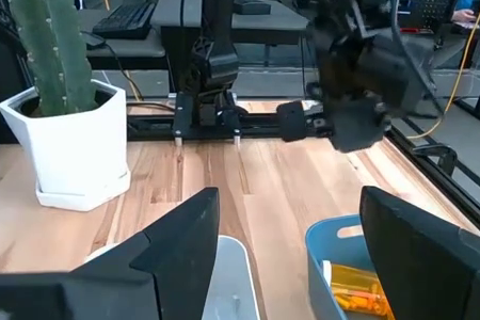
gripper-frame offset to the orange medicine bottle, in centimetres?
Right by 8.6cm / down by 21.4cm / forward by 17.7cm
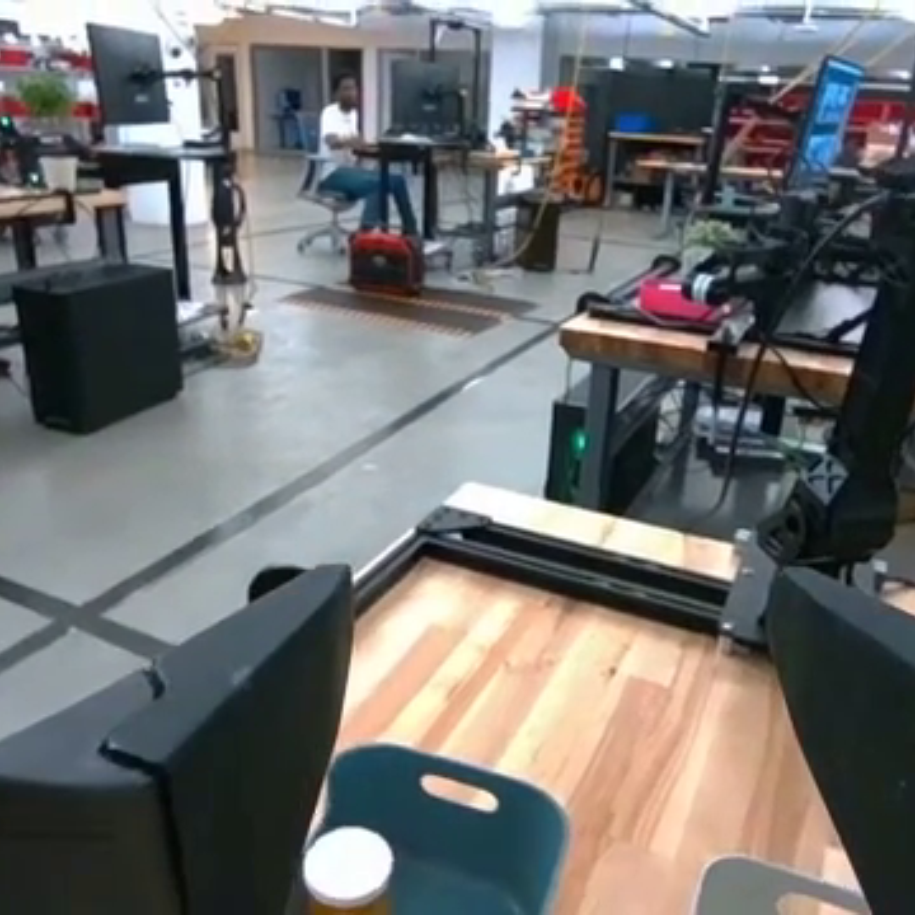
gripper-frame offset to the white cap, in centimetres?
Left by 9.0cm / down by 27.9cm / forward by 23.2cm
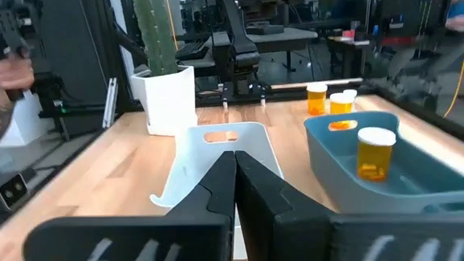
gripper-frame offset to the teal bin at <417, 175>, in centimetres?
Right by 26.3cm / down by 14.1cm / forward by 20.6cm
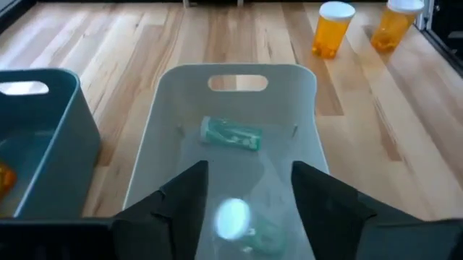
gripper-frame offset to the orange bottle at <393, 35>, in centimetres?
Right by 23.3cm / up by 7.4cm / forward by 28.7cm
